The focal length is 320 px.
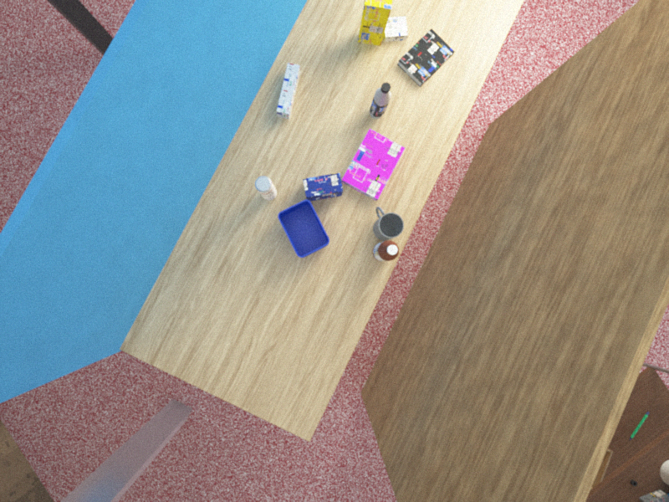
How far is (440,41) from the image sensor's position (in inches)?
46.29

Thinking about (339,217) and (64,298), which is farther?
(339,217)

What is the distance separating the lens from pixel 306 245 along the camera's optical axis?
1.13 meters

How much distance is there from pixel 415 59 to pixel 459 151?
3.260ft

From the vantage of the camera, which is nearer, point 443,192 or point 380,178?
point 380,178

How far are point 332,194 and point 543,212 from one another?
2.285ft

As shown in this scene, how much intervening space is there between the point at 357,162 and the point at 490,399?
0.84 m

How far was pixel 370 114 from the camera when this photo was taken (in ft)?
3.80

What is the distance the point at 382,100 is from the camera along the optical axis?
1048 millimetres

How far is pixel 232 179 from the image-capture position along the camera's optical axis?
44.58 inches

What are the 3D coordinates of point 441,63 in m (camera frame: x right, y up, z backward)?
(0.400, 0.698, -1.172)

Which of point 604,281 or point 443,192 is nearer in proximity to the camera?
point 604,281

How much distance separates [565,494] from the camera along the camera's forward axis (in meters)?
0.56

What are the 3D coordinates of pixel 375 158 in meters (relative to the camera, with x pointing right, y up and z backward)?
(0.149, 0.332, -1.134)

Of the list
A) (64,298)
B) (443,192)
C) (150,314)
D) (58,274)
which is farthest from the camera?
(443,192)

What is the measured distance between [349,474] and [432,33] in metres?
2.29

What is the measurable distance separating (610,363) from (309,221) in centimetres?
87.6

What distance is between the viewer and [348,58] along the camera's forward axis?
117.6 centimetres

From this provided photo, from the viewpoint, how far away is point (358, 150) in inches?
44.57

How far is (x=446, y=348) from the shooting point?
1198 mm

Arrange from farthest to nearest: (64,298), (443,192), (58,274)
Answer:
(443,192)
(64,298)
(58,274)

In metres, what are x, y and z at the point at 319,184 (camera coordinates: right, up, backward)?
(-0.053, 0.226, -1.073)

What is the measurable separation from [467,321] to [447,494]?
53.1 cm
